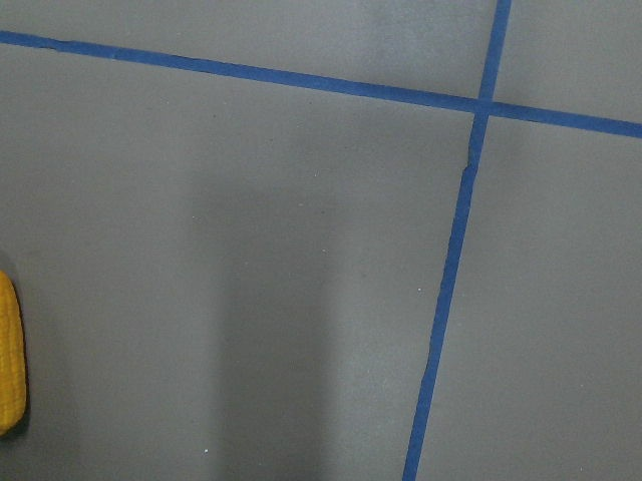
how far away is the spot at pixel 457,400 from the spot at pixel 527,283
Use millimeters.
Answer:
103mm or so.
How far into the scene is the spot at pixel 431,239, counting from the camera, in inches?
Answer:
Roughly 14in.
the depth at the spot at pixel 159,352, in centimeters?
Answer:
I'd say 37cm.
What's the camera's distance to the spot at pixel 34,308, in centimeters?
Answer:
About 38cm from the camera.
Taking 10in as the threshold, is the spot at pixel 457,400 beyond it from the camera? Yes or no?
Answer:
Yes
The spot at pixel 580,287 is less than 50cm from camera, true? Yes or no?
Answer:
Yes
